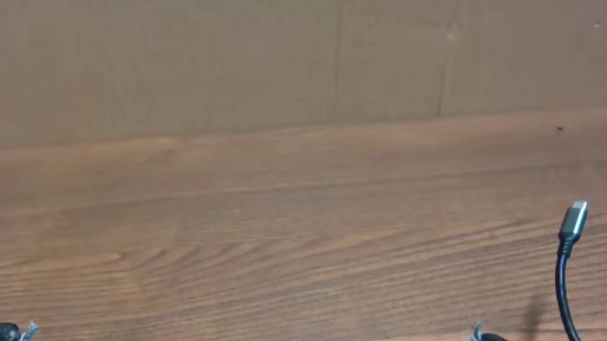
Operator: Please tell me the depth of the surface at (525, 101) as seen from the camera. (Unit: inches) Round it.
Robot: 27 inches
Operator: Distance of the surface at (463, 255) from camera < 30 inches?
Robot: yep
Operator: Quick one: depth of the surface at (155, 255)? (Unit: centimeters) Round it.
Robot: 38 centimeters
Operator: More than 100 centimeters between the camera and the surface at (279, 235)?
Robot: nope
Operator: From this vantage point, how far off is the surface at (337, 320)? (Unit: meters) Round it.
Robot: 0.32 meters
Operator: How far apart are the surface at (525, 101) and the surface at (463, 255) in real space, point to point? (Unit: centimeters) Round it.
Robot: 38 centimeters
